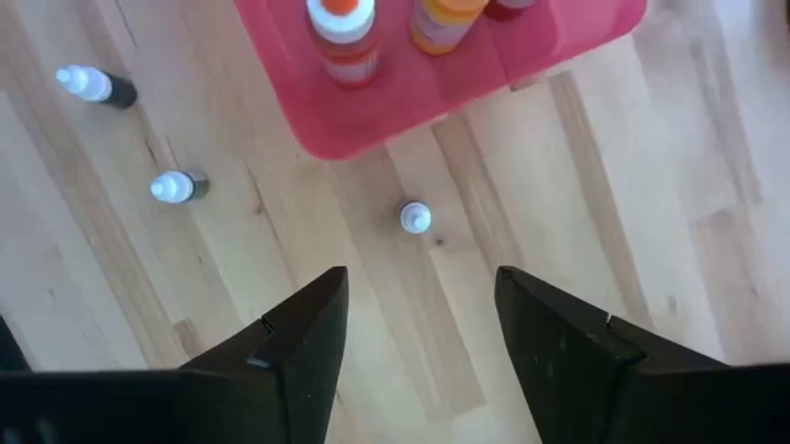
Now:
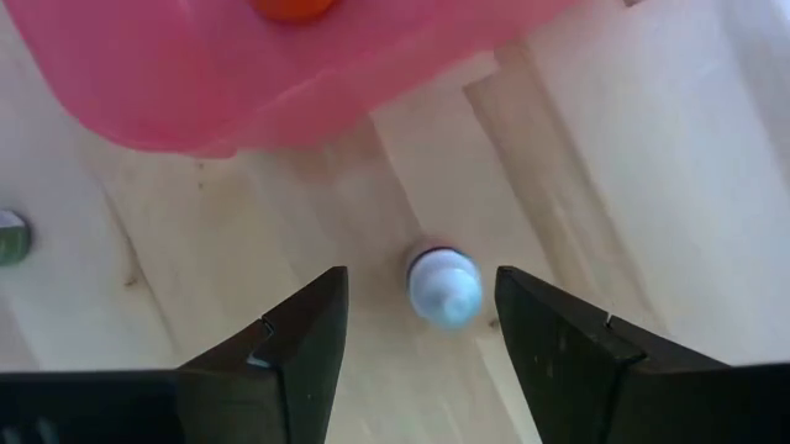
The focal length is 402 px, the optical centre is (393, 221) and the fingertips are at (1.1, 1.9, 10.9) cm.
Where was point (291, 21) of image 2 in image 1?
[352, 89]
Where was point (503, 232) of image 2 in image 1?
[444, 196]
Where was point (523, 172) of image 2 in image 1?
[456, 168]
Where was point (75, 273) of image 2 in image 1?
[229, 205]
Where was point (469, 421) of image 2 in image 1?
[424, 291]
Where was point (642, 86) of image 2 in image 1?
[517, 131]
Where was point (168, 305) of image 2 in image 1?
[277, 223]
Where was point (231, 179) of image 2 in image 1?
[314, 163]
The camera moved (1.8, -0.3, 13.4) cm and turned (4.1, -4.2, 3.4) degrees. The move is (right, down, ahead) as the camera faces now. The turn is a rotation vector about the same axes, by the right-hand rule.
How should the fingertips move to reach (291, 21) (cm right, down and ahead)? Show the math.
Same point in image 1: (352, 89)
Lens distortion: small
With the camera's turn undone = (352, 89) rotated by (-4.1, 4.2, -3.4) degrees = (375, 123)
Parallax in y = 123 - 21 = 102 px
Pixels from centre = 123 - 221 = -98 px
Depth = (focal length × move down - pixels from centre × move ahead) / parallax = (402 × (-0.3) - (-98) × 13.4) / 102 = (-120.6 - (-1313.2)) / 102 = 1192.6 / 102 = 11.7 cm
Right of the camera = (x - centre x) × depth / focal length = (291 - 393) × 11.7 / 402 = -3.0 cm
Down from the camera = (y - centre y) × depth / focal length = (21 - 221) × 11.7 / 402 = -5.8 cm
Offset = (right, down, depth) - fingertips = (-3.0, -5.8, 11.7) - (1.1, 1.9, 10.9) = (-4.1, -7.7, 0.8) cm
Would closing now pinch that exact spot? no
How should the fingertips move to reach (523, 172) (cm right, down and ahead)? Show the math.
Same point in image 1: (456, 168)
Lens distortion: small
With the camera's turn undone = (456, 168) rotated by (-4.1, 4.2, -3.4) degrees = (484, 192)
Parallax in x = 484 - 523 = -39 px
Pixels from centre = 484 - 393 = 91 px
Depth = (focal length × move right - pixels from centre × move ahead) / parallax = (402 × 1.8 - 91 × 13.4) / (-39) = (723.6 - 1219.4) / (-39) = -495.8 / (-39) = 12.7 cm
Right of the camera = (x - centre x) × depth / focal length = (523 - 393) × 12.7 / 402 = 4.1 cm
Down from the camera = (y - centre y) × depth / focal length = (172 - 221) × 12.7 / 402 = -1.5 cm
Offset = (right, down, depth) - fingertips = (4.1, -1.5, 12.7) - (1.1, 1.9, 10.9) = (3.0, -3.4, 1.8) cm
Would closing now pinch that exact spot? no
